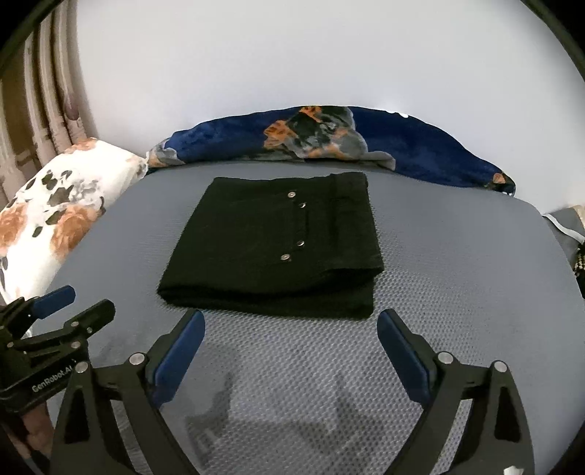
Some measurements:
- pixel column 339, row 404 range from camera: 16.6cm
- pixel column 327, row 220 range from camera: 26.7cm
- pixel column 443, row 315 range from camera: 21.0cm
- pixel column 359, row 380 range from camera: 17.9cm
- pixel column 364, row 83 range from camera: 38.6cm
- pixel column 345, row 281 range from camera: 21.8cm
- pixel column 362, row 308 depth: 21.8cm
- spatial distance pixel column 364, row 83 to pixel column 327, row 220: 37.6cm
